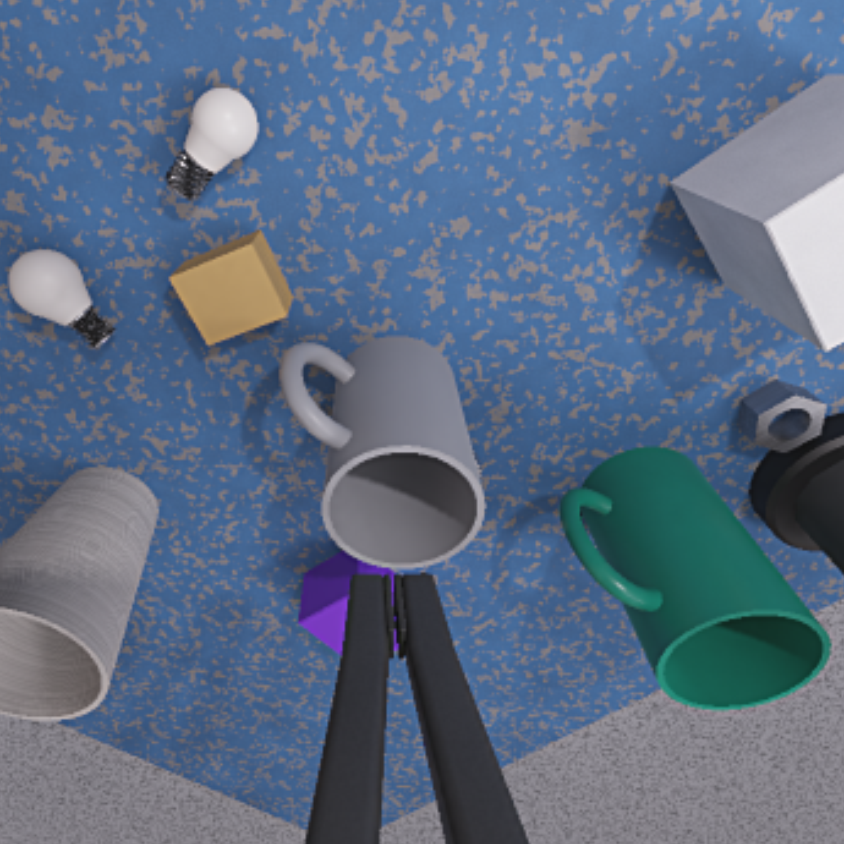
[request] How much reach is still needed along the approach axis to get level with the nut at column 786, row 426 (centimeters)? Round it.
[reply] 16
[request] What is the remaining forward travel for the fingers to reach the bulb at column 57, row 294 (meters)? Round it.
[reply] 0.16
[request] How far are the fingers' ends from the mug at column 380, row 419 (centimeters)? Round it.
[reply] 10
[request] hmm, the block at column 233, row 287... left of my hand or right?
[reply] left
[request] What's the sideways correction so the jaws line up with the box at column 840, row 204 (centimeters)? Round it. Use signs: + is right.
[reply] 15
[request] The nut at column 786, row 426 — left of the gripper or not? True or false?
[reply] False
